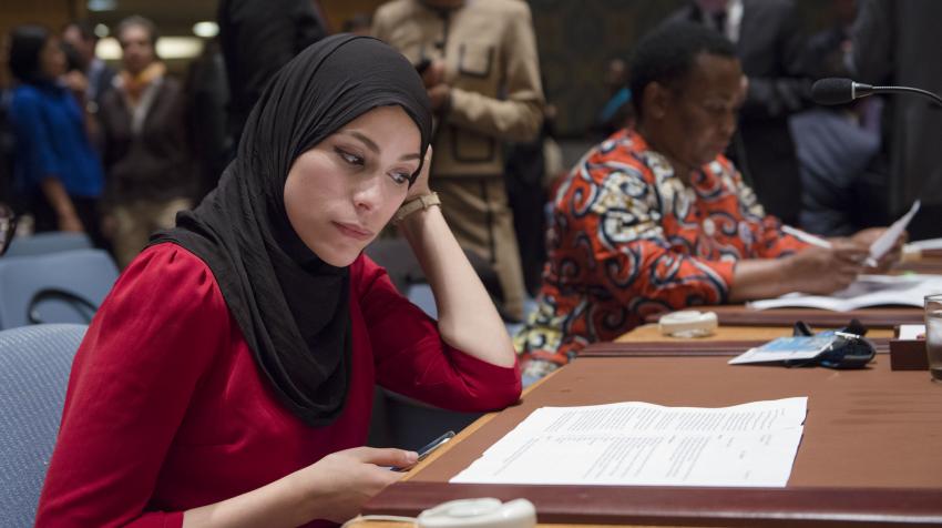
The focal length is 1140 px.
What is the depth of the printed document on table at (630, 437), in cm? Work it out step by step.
Edges: (492, 444), (800, 444)
Physical size ≈ 29.6 cm
Apparent size = 800 - 492 = 308 px
Depth = focal length × physical size / apparent size = 1140 × 29.6 / 308 = 109.6 cm
